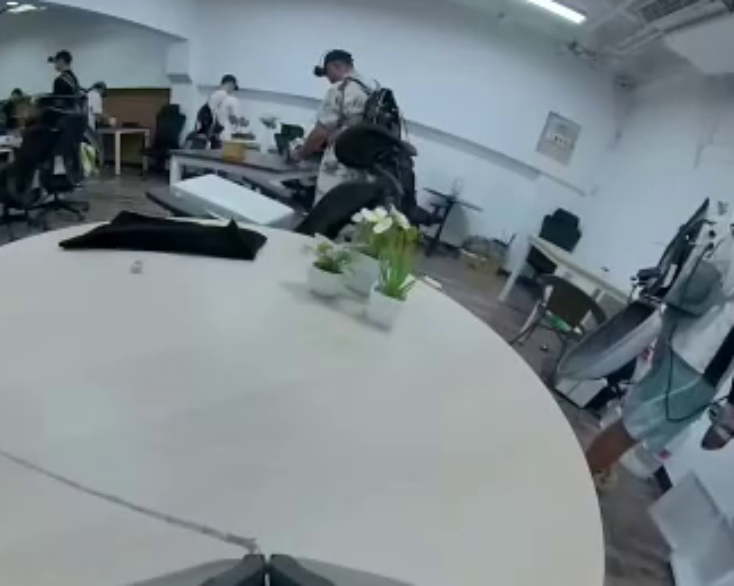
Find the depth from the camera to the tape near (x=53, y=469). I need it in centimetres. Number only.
15.0
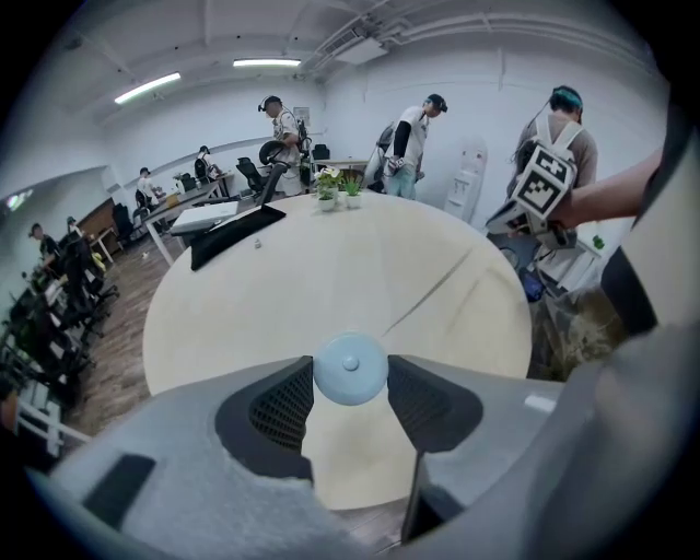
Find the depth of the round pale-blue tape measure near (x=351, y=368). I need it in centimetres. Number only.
11.1
